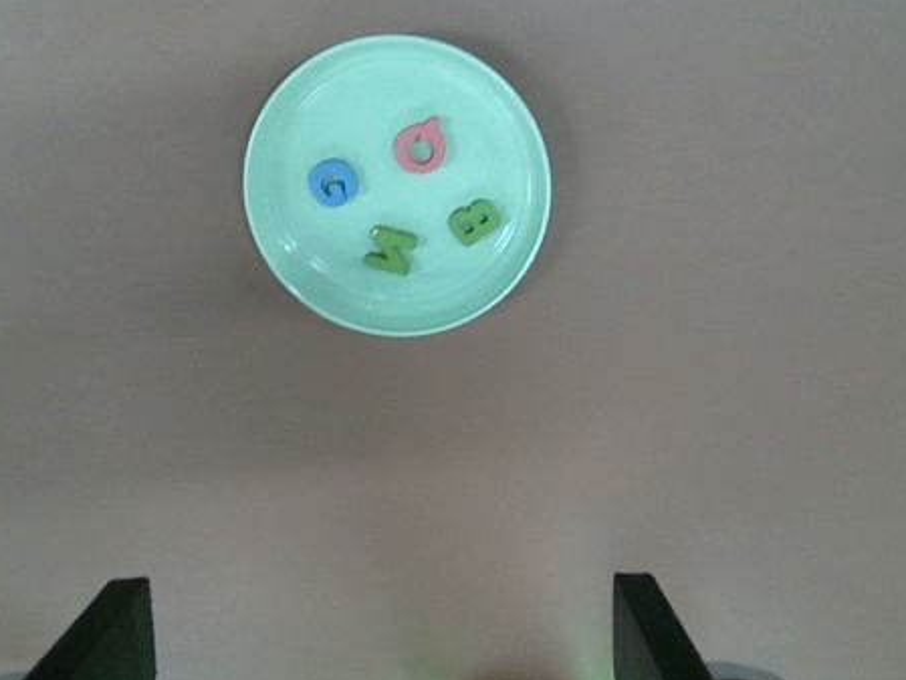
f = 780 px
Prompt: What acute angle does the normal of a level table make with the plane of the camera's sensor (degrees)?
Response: ~65 degrees.

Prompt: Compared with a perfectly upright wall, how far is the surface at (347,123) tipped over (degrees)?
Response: ~89 degrees.

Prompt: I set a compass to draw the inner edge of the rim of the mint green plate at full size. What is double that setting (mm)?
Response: ~188 mm.

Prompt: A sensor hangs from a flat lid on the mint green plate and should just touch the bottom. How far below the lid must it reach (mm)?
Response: ~22 mm.

